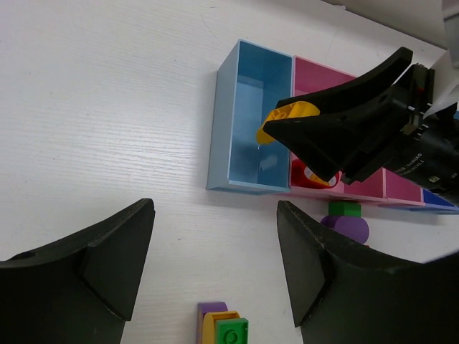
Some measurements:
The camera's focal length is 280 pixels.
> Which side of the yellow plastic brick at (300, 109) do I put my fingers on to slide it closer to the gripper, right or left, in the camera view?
Right.
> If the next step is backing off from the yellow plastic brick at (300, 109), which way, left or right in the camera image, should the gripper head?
Left.
